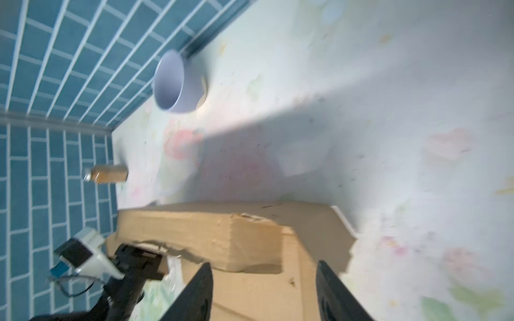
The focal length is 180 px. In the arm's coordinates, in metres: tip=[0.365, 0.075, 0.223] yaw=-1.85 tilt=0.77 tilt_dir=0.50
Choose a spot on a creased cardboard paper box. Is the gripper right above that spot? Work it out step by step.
Creased cardboard paper box: pixel (231, 230)
Where the gripper would land: (340, 211)
Gap right in the image ≈ -0.063 m
Gap up in the image ≈ 0.001 m
Image right, in the arm's axes = (cos(yaw), sin(yaw)) = (cos(-1.85), sin(-1.85)) = (-0.276, -0.961)
Image up, in the arm's axes = (-sin(yaw), cos(yaw)) = (0.961, -0.276)
Move = gap right · image right + gap up · image up = -0.063 · (-0.276, -0.961) + 0.001 · (0.961, -0.276) = (0.018, 0.060) m
New position = tip + move = (0.365, 0.075) + (0.018, 0.060) = (0.383, 0.135) m
Length of the move = √(0.018² + 0.060²) = 0.063 m
Lined up (within 0.02 m)? 0.063 ≥ 0.02, so no
